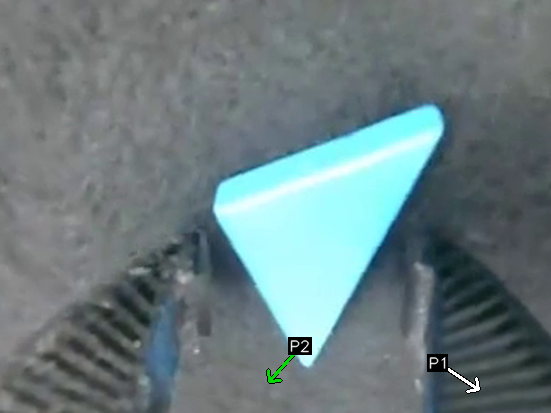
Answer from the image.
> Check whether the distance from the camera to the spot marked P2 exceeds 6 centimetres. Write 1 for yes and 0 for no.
1
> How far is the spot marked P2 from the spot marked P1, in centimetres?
5.1
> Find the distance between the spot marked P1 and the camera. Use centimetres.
9.2
